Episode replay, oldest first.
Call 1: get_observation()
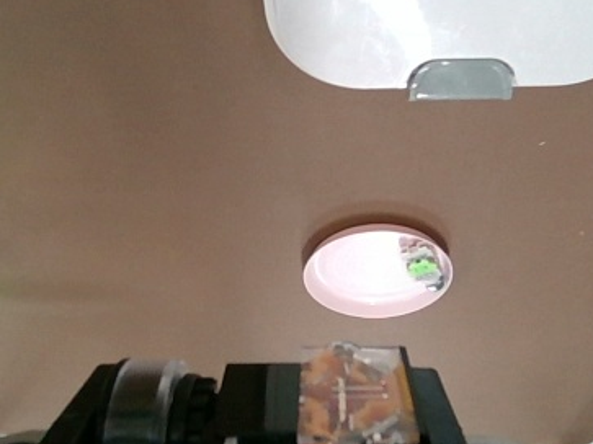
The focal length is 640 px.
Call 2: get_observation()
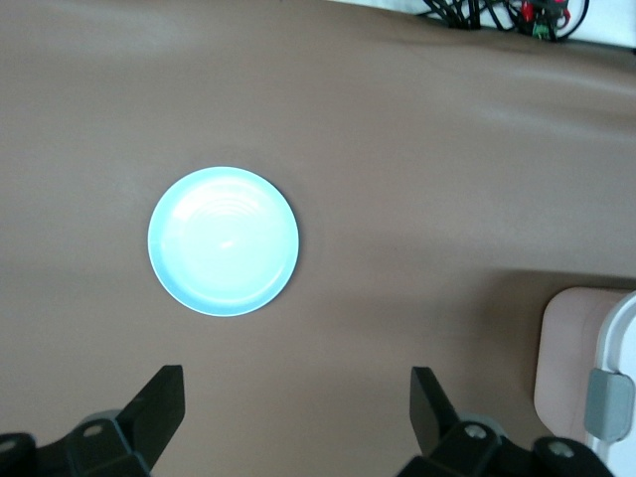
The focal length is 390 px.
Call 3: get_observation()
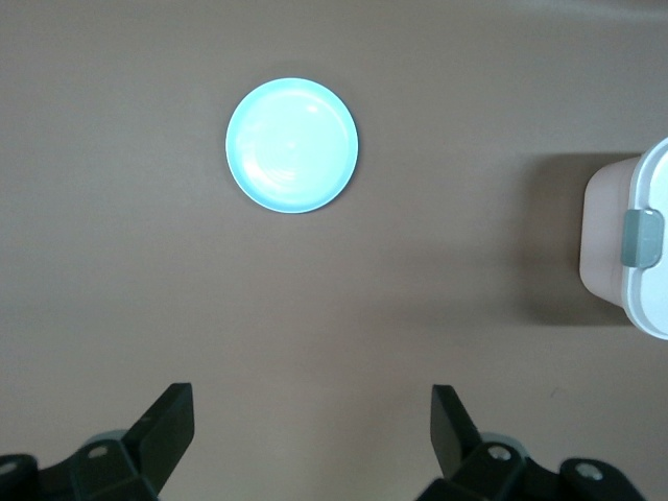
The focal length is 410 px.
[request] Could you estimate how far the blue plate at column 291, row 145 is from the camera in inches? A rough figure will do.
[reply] 23 inches.
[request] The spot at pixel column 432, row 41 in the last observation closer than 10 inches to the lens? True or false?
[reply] False.
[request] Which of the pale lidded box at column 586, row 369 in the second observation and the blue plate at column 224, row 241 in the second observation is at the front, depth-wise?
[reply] The pale lidded box.
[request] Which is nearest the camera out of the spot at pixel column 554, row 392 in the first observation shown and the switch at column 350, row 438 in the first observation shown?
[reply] The switch at column 350, row 438 in the first observation shown.
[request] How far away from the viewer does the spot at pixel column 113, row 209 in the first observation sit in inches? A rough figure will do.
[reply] 29 inches.
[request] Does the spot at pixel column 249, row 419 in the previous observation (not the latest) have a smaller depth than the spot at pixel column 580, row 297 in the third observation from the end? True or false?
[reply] True.
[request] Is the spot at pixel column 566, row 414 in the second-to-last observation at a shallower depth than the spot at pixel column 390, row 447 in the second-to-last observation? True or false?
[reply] True.
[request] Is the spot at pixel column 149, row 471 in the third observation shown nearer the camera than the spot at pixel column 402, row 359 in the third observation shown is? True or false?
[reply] True.
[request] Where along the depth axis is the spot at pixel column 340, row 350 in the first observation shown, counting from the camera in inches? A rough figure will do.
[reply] 6 inches.
